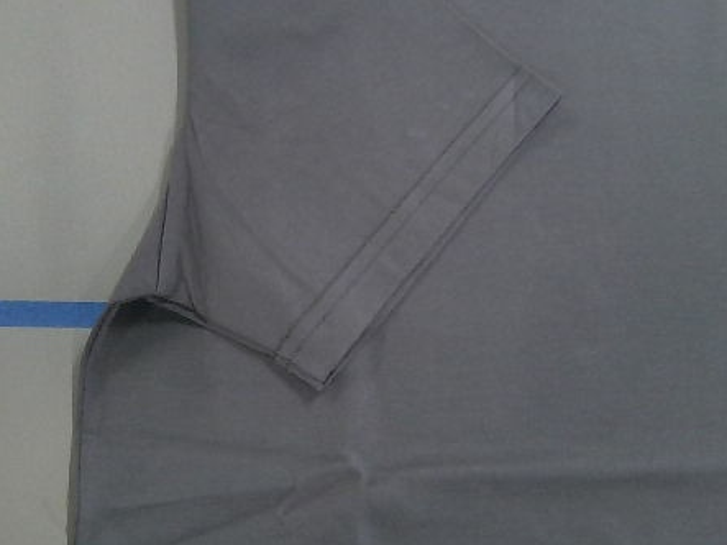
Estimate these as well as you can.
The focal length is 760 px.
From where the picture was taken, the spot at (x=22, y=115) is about 30.2cm away.
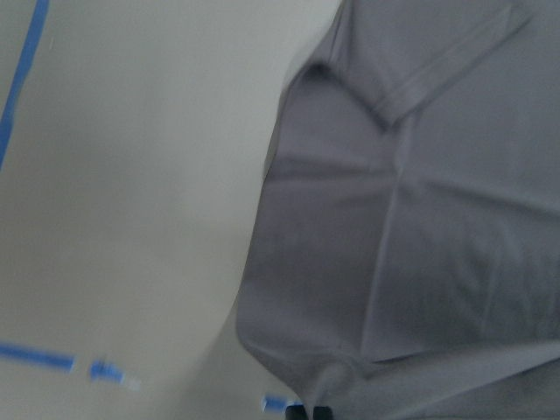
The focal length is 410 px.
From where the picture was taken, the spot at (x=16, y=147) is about 30.3cm away.
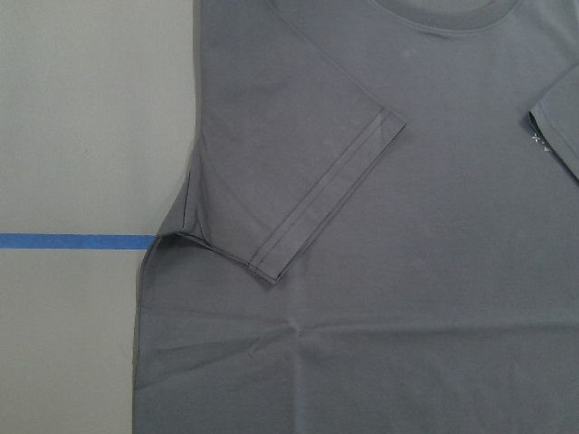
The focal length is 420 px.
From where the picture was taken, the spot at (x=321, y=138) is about 33.5cm away.
